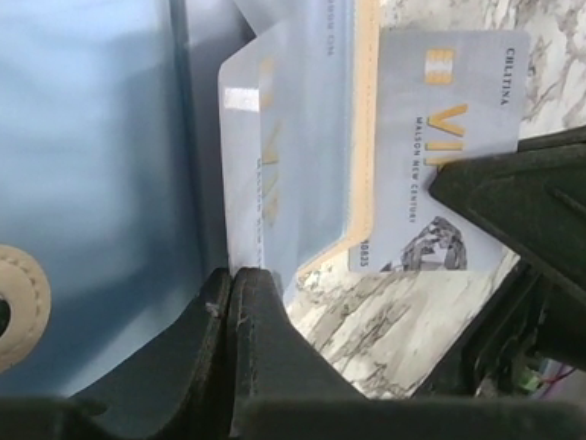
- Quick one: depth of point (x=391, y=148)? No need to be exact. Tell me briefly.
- Maybe 22 cm.
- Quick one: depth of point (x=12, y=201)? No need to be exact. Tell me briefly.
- Maybe 12 cm.
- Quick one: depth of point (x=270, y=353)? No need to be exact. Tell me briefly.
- Maybe 9 cm.
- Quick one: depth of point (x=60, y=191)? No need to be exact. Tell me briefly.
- Maybe 12 cm.
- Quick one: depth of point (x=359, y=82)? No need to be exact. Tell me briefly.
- Maybe 20 cm.
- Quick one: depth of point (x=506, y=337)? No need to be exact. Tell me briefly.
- Maybe 39 cm.
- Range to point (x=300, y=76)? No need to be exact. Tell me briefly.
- I'd estimate 17 cm.
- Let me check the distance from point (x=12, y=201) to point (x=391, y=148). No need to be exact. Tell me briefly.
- I get 13 cm.
